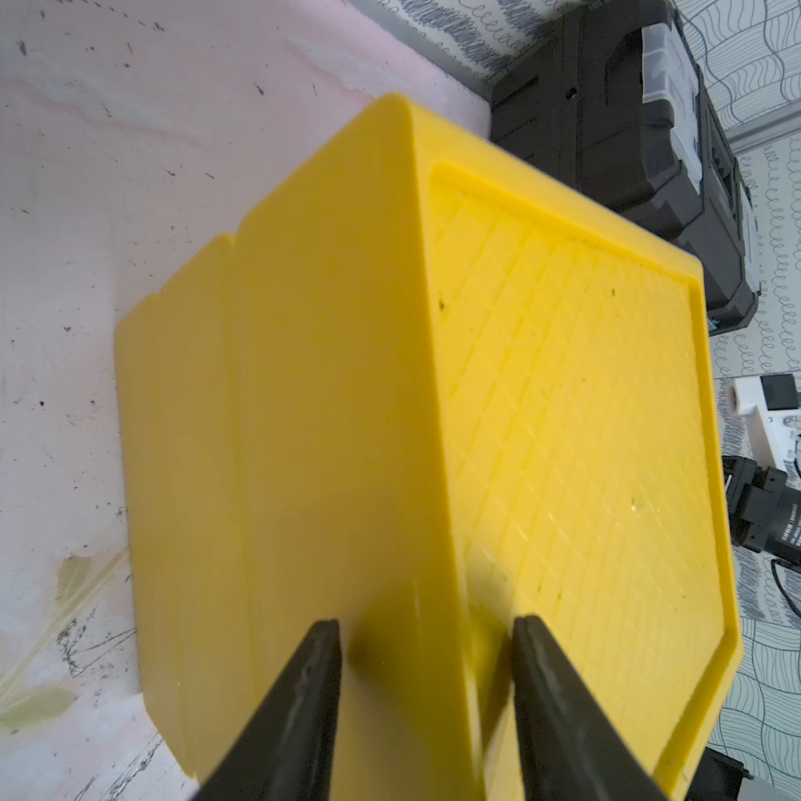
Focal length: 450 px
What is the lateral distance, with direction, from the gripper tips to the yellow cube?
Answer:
left by 2 mm
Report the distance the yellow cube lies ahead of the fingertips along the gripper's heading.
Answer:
8 mm
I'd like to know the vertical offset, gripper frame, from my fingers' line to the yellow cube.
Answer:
up by 54 mm
